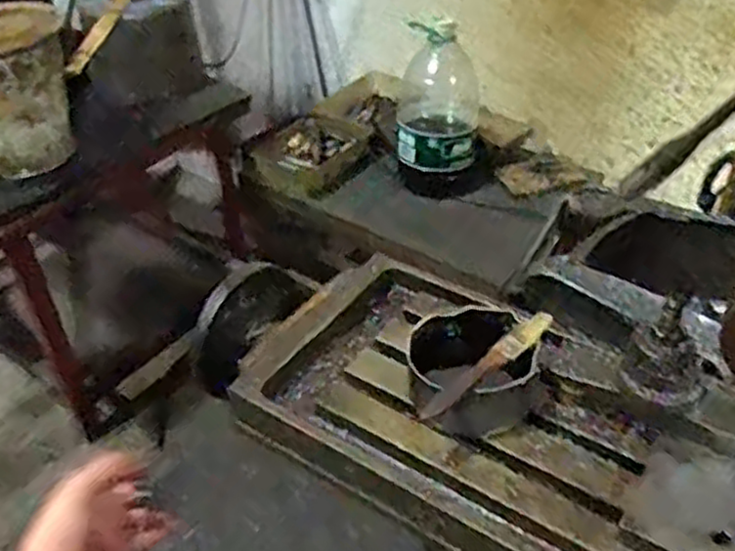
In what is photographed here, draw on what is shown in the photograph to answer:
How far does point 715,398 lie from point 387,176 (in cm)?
117.6

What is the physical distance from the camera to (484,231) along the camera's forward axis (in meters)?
1.60

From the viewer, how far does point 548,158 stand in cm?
165.8

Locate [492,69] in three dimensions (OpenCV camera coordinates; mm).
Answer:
(315, -520, 1886)

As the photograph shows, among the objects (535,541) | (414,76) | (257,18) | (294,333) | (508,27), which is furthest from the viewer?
(257,18)

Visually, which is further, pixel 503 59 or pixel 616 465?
pixel 503 59

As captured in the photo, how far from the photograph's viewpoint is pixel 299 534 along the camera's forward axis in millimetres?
1451

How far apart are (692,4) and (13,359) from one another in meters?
1.76

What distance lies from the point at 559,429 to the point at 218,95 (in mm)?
1191

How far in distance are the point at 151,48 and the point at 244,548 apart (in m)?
1.04

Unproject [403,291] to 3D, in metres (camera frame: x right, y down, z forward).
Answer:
(0.038, 0.017, 0.789)

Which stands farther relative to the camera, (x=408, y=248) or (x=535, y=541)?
(x=408, y=248)

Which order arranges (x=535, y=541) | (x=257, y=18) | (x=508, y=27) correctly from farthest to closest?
(x=257, y=18) > (x=508, y=27) > (x=535, y=541)

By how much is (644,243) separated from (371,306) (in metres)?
0.31

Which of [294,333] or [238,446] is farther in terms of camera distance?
[238,446]

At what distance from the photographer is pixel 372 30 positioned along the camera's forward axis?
83.34 inches

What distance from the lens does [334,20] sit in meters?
2.13

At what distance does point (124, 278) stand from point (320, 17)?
0.96 m

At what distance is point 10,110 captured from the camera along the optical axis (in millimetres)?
1256

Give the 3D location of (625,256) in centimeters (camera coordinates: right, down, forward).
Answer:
(28.4, -2.1, 82.2)

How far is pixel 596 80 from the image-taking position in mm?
1751

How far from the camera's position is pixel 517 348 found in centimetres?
61.2

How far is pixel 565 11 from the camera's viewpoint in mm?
1722
